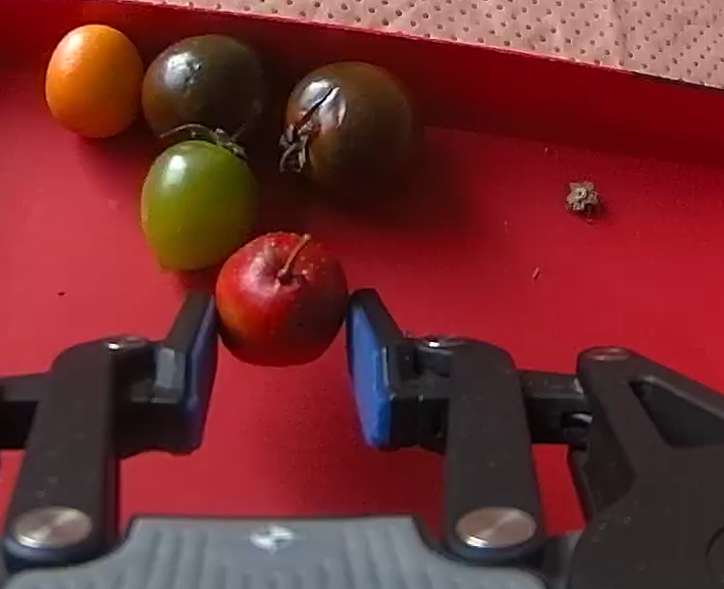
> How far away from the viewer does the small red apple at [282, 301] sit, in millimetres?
It's roughly 144 millimetres from the lens.
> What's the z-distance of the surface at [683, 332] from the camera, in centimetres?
Approximately 21.3 centimetres.
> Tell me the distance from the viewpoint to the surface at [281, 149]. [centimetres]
About 22.2 centimetres from the camera.
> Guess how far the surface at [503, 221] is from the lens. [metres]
Roughly 0.223 metres from the viewpoint.
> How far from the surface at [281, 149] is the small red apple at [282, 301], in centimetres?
About 9.0 centimetres apart.
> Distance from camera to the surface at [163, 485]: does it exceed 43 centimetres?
No.
